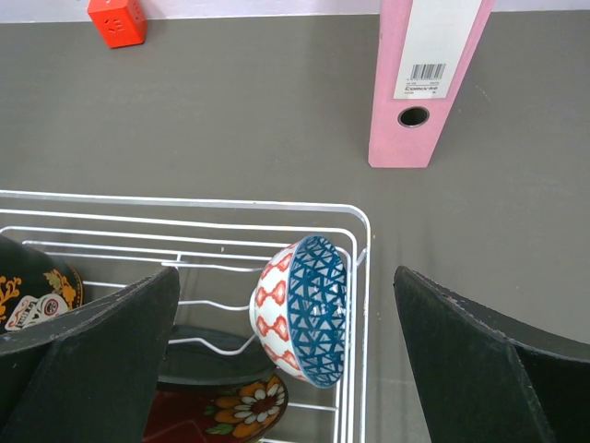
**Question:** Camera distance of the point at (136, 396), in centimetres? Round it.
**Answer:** 11 cm

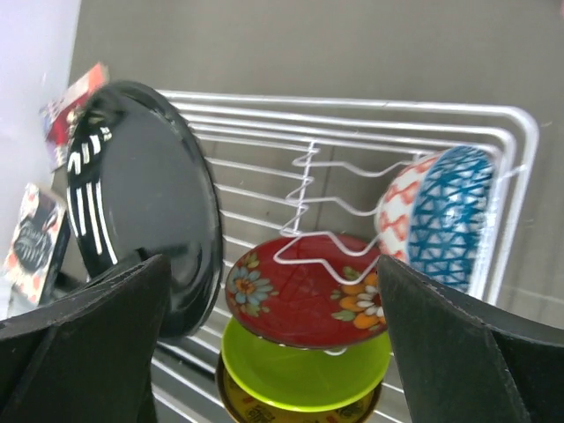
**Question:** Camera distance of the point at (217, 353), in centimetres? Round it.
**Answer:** 45 cm

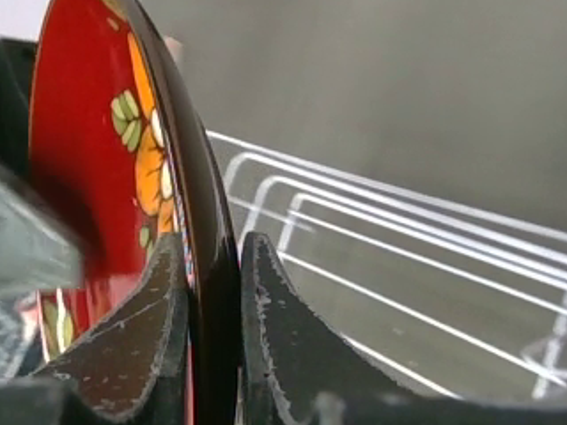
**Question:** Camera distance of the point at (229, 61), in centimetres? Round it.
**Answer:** 59 cm

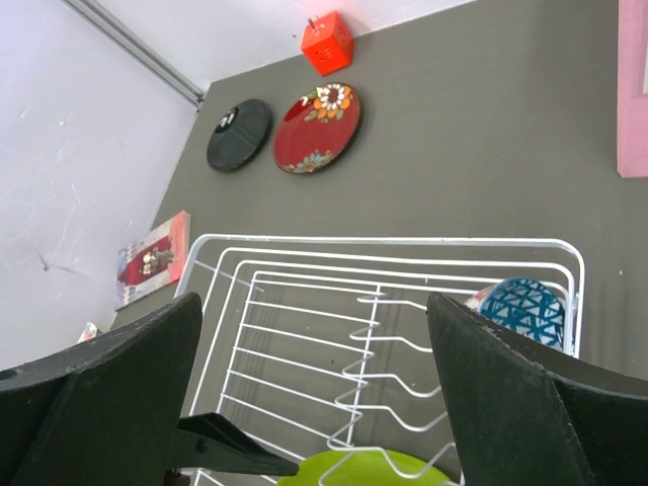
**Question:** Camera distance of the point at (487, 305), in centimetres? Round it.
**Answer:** 27 cm

